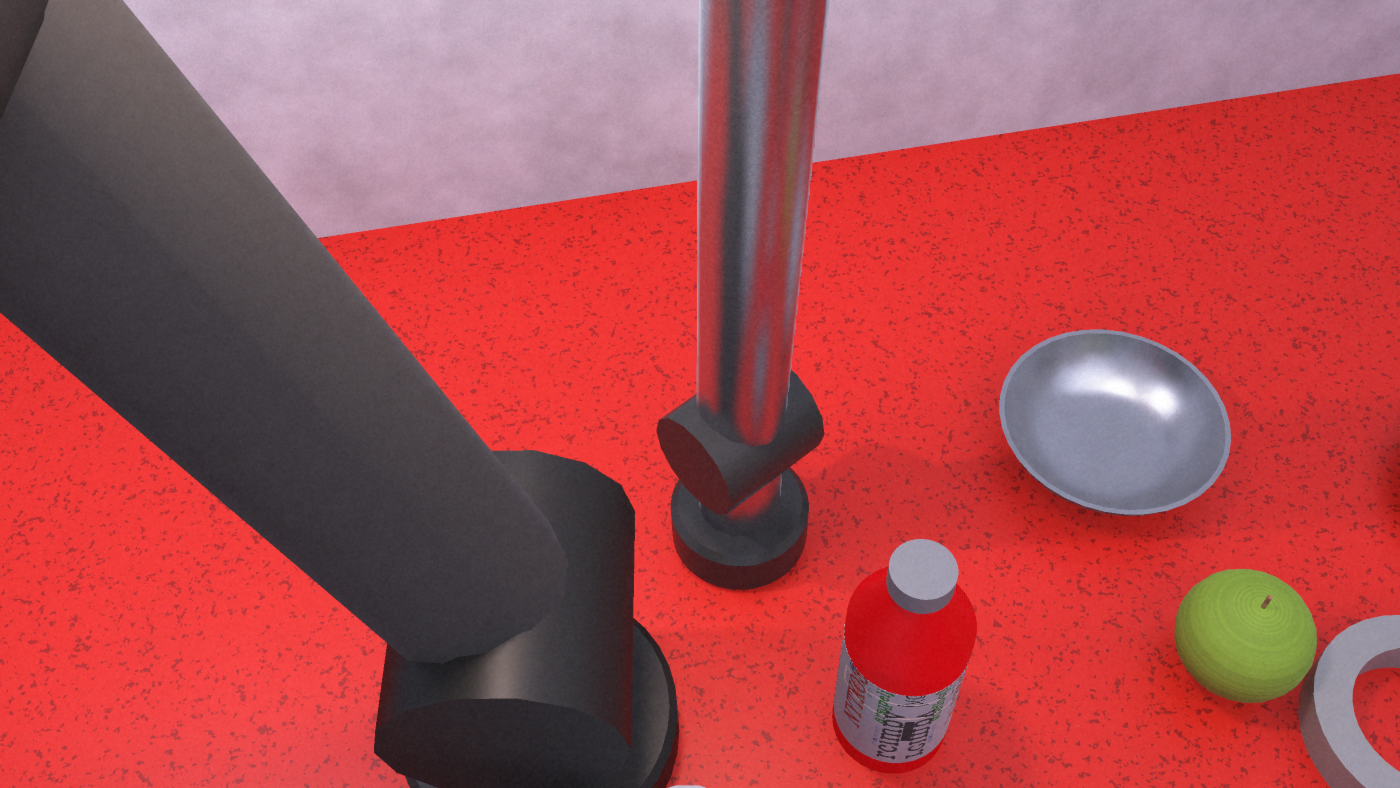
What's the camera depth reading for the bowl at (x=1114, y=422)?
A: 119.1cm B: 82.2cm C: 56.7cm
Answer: B
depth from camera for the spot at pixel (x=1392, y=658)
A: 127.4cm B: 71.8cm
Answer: B
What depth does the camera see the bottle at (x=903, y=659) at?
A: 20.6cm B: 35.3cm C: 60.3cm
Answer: C
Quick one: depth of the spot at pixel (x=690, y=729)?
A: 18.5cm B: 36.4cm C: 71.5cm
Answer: C
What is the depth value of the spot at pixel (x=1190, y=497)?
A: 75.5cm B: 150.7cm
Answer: A
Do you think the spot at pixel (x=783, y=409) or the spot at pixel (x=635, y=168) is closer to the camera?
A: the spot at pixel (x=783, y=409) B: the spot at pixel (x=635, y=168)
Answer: A
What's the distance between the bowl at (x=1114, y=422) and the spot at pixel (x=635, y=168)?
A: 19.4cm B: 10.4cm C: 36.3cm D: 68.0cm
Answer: C
